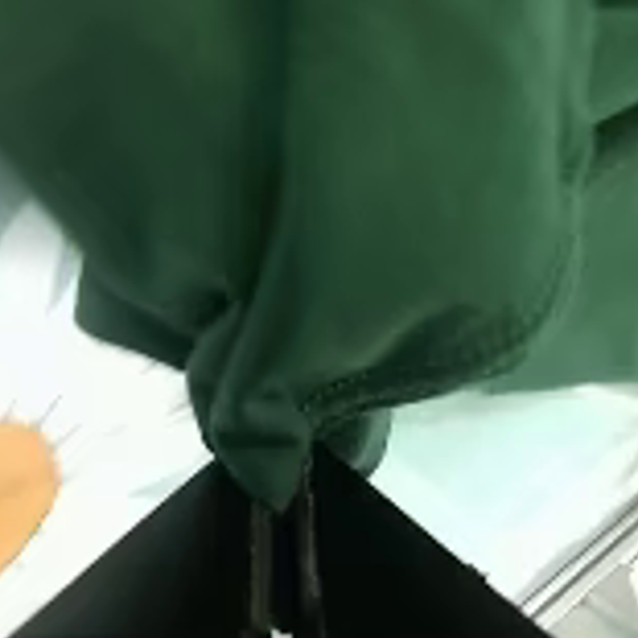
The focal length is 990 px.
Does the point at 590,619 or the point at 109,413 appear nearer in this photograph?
the point at 109,413

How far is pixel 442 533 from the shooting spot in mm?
338

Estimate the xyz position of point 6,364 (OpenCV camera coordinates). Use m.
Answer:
(-0.057, 0.008, 0.179)

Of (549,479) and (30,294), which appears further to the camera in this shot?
(549,479)

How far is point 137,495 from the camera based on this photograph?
0.22 metres

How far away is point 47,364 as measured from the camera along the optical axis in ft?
0.61

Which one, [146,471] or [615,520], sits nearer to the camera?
[146,471]

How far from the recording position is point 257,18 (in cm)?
18.3

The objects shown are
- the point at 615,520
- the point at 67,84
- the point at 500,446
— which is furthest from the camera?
the point at 615,520

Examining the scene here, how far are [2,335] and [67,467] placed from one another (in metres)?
0.04

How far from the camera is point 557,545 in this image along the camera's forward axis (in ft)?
1.39

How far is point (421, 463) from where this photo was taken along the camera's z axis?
307 mm

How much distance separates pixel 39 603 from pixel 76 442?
0.04 metres

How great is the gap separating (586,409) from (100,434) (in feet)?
0.78

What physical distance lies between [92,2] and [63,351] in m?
0.07

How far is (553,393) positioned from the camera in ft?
1.18

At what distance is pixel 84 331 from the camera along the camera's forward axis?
0.19m

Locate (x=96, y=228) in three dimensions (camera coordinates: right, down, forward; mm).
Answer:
(-40, -16, 178)

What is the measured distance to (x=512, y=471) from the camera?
0.36 metres

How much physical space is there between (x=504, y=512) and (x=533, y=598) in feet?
0.26

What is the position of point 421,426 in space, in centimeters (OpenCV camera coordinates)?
(3.1, 3.2, 29.9)

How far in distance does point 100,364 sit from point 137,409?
0.02 meters

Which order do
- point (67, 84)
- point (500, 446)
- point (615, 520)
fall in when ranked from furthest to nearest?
1. point (615, 520)
2. point (500, 446)
3. point (67, 84)
